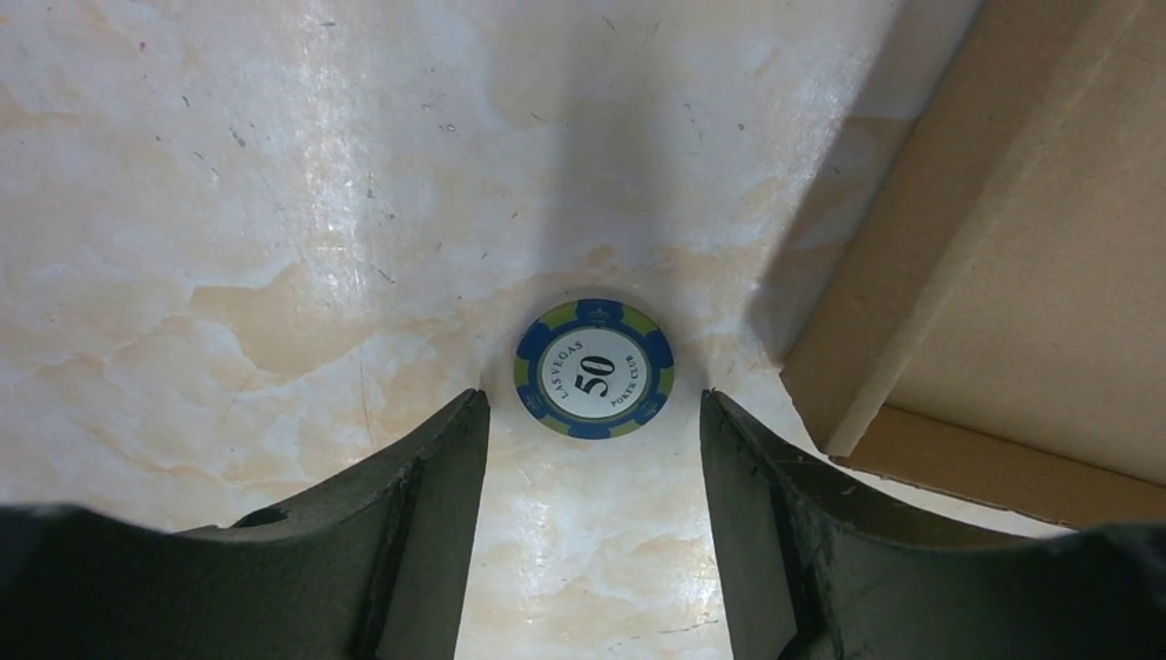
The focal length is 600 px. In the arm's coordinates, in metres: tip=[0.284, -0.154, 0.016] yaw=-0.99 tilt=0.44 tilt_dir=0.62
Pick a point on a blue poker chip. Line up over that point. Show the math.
Blue poker chip: pixel (593, 360)
Where the gripper would land: (593, 398)
Offset right in the image ≈ -0.001 m
Offset up in the image ≈ 0.011 m
Image right, in the arm's axes = (cos(yaw), sin(yaw)) = (cos(-0.99), sin(-0.99)) = (0.549, -0.836)
Image up, in the arm's axes = (-sin(yaw), cos(yaw)) = (0.836, 0.549)
Move = offset right * image right + offset up * image up = -0.001 * (0.549, -0.836) + 0.011 * (0.836, 0.549) = (0.009, 0.007) m
New position = tip + move = (0.284, -0.154) + (0.009, 0.007) = (0.293, -0.147) m
Length of the move = sqrt(0.009^2 + 0.007^2) = 0.011 m
Already lined up (within 0.02 m)? 0.011 < 0.02, so yes
